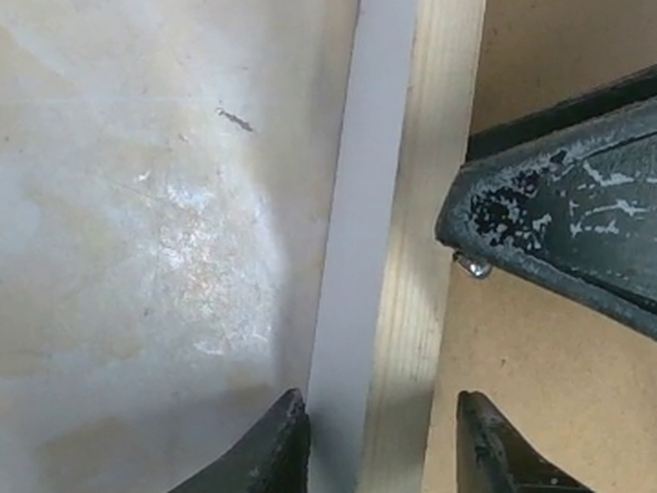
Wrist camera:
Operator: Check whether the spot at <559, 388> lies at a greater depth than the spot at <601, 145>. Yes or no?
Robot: Yes.
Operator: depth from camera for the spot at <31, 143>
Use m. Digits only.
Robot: 0.129
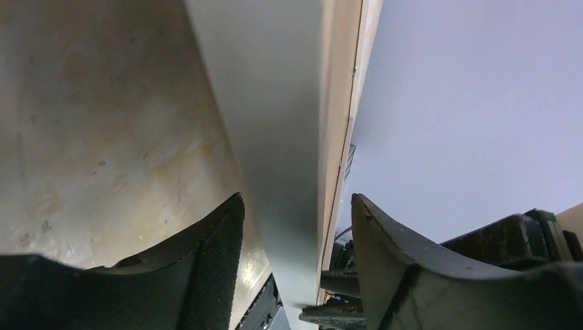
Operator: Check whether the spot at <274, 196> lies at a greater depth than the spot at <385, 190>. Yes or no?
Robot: No.
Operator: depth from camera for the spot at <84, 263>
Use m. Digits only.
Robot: 0.136
